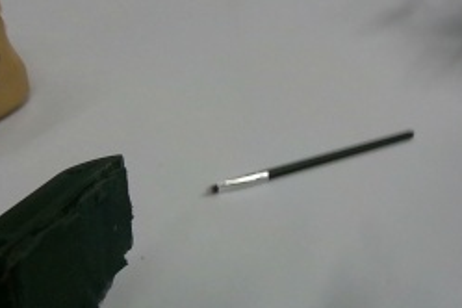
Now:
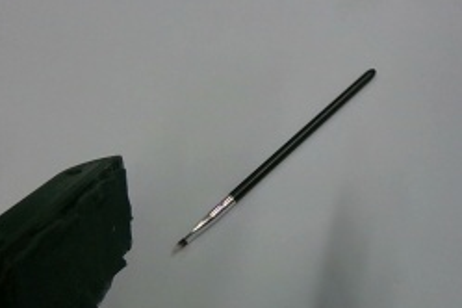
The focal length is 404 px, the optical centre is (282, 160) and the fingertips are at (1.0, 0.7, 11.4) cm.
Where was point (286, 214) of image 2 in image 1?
[308, 202]
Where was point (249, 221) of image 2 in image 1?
[276, 198]
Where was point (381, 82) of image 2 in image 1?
[416, 141]
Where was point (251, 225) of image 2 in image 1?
[278, 201]
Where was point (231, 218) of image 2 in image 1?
[262, 189]
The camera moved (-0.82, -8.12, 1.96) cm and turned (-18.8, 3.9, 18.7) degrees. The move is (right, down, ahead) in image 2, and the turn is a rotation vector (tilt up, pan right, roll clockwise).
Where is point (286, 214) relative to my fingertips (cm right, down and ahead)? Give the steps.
In image 1: (308, 202)
Lens distortion: small
Corrected for the turn = (308, 202) rotated by (18.8, -3.9, -18.7) degrees = (271, 64)
Parallax in y = 64 - 214 = -150 px
Pixels from centre = 64 - 160 = -96 px
Depth = (focal length * move down - pixels from centre * move ahead) / parallax = (404 * (-8.12) - (-96) * 1.96) / (-150) = (-3280.48 - (-188.16)) / (-150) = -3092.32 / (-150) = 20.6 cm
Right of the camera = (x - centre x) * depth / focal length = (286 - 282) * 20.6 / 404 = 0.2 cm
Down from the camera = (y - centre y) * depth / focal length = (214 - 160) * 20.6 / 404 = 2.8 cm
Offset = (right, down, depth) - fingertips = (0.2, 2.8, 20.6) - (1.0, 0.7, 11.4) = (-0.8, 2.1, 9.2) cm
Is that point where the fingertips would close? no
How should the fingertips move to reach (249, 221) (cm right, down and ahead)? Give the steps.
In image 1: (276, 198)
Lens distortion: small
Corrected for the turn = (276, 198) rotated by (18.8, -3.9, -18.7) degrees = (239, 70)
Parallax in y = 70 - 221 = -151 px
Pixels from centre = 70 - 160 = -90 px
Depth = (focal length * move down - pixels from centre * move ahead) / parallax = (404 * (-8.12) - (-90) * 1.96) / (-151) = (-3280.48 - (-176.4)) / (-151) = -3104.08 / (-151) = 20.6 cm
Right of the camera = (x - centre x) * depth / focal length = (249 - 282) * 20.6 / 404 = -1.7 cm
Down from the camera = (y - centre y) * depth / focal length = (221 - 160) * 20.6 / 404 = 3.1 cm
Offset = (right, down, depth) - fingertips = (-1.7, 3.1, 20.6) - (1.0, 0.7, 11.4) = (-2.7, 2.4, 9.2) cm
Is that point where the fingertips would close? no
